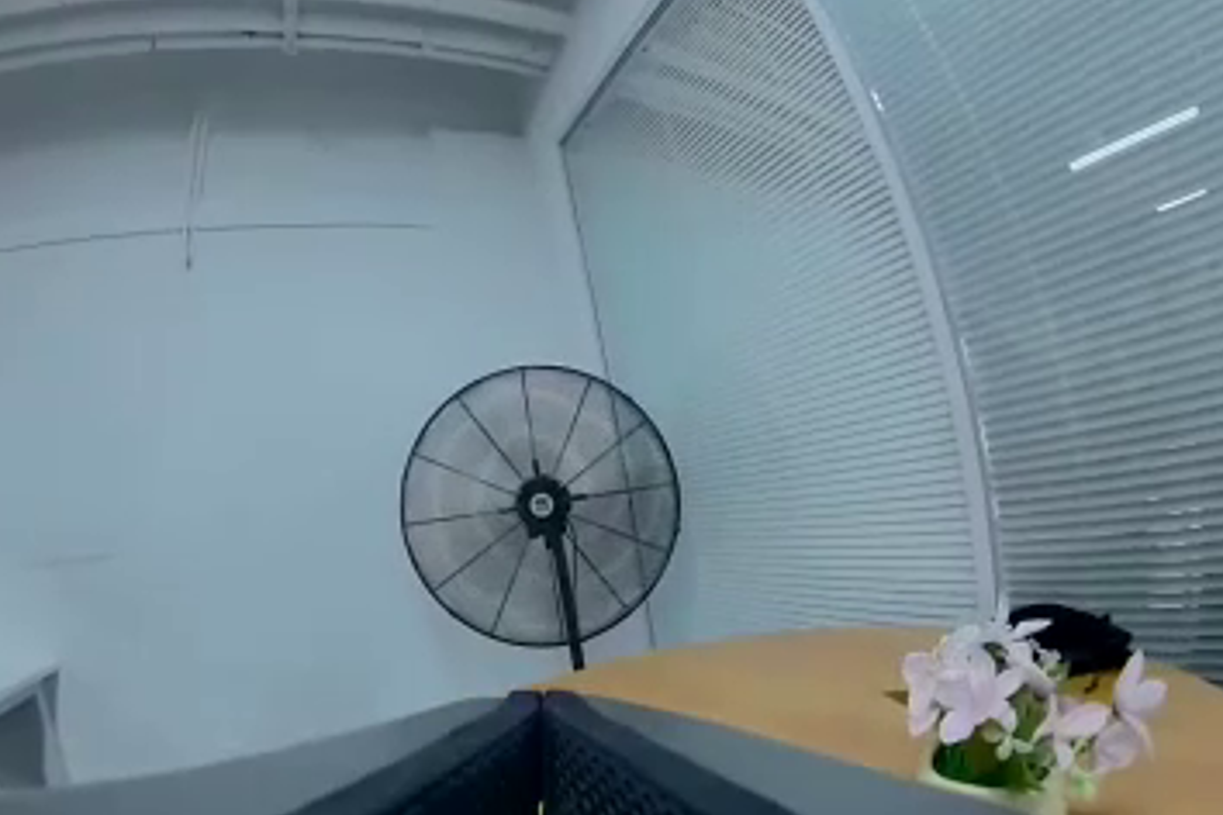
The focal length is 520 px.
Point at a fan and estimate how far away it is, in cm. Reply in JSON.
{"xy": [537, 481], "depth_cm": 147.8}
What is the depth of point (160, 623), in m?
1.35
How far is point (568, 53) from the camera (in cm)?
178.0
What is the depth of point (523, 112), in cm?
217.9
